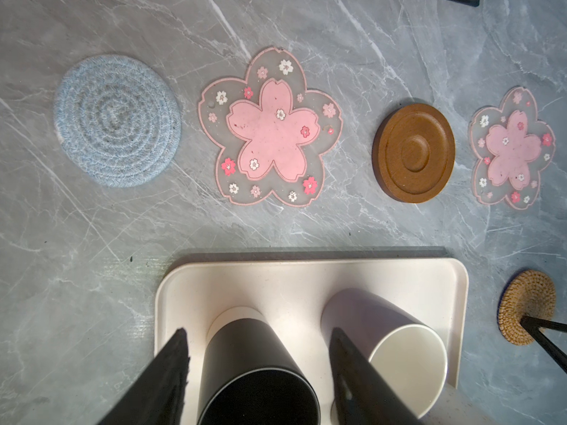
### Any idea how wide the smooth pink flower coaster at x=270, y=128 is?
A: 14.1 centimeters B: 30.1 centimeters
A

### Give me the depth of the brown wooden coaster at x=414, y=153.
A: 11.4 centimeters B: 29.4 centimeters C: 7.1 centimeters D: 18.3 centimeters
B

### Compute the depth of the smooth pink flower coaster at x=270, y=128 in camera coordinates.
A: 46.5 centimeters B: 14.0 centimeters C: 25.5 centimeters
C

